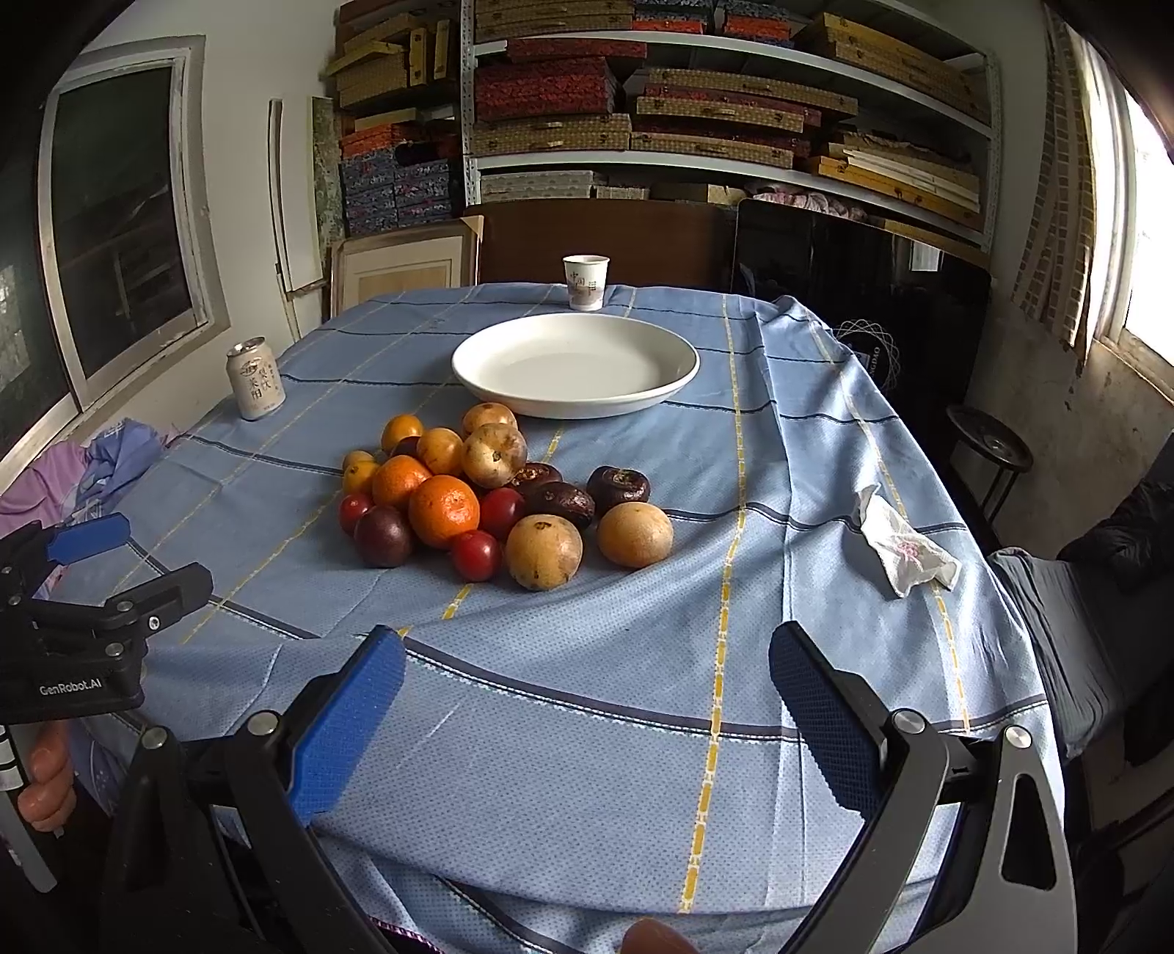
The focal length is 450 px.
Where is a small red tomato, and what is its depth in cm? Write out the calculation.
Pixel: (475, 551)
Edges: (454, 567), (499, 544)
Apparent size = √((499 − 454)² + (567 − 544)²) = 51 px
True size ≈ 3.0 cm
Depth = focal length × true size / apparent size = 450 × 3.0 / 51 = 26.5 cm
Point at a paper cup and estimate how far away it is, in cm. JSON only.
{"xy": [585, 269], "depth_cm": 62.9}
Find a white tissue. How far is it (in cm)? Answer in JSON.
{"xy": [910, 558], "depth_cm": 25.2}
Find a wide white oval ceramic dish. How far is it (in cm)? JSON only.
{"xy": [572, 365], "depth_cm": 49.2}
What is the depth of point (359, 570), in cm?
25.9
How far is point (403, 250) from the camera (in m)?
1.355
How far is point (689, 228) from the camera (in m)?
1.238
